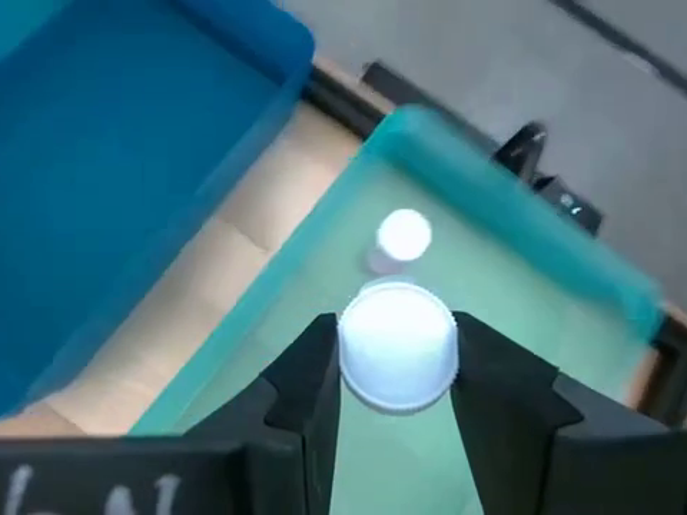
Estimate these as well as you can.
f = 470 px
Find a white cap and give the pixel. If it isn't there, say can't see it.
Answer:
<397, 375>
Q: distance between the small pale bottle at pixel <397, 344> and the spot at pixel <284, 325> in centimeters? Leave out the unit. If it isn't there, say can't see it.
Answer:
19.8
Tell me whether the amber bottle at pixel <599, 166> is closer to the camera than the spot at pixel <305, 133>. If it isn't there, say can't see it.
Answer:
can't see it
